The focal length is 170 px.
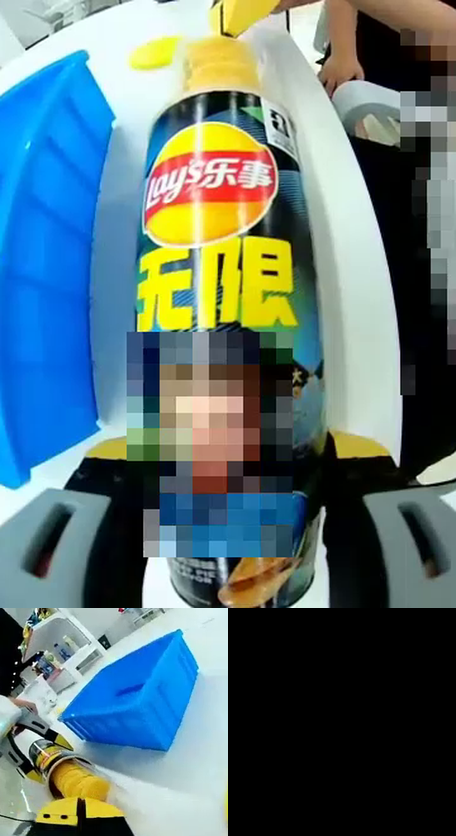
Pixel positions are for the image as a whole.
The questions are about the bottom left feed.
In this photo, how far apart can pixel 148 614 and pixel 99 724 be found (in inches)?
103.84

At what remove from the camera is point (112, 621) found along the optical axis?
2.456 metres

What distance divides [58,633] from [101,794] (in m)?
1.461

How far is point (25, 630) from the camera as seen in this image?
1.140 meters

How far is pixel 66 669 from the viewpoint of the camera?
1.098 m

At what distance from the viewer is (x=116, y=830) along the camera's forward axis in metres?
0.071

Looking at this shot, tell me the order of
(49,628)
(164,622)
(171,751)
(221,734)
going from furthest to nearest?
(49,628), (164,622), (171,751), (221,734)

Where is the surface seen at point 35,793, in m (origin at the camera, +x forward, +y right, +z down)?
(0.305, -0.161, 0.156)

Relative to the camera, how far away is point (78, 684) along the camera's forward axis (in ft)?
3.279

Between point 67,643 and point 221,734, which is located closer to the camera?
point 221,734

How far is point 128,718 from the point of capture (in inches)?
6.60

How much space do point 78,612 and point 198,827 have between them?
3.056 meters

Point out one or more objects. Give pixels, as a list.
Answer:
- blue box (133, 698)

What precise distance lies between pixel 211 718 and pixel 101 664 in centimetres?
93.3

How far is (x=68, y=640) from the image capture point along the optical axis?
1.198 metres

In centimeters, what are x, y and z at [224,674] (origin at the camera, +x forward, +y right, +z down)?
(19.2, 16.0, -6.3)

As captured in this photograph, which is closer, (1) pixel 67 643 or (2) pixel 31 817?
(2) pixel 31 817

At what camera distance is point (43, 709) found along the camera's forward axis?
112.9 cm
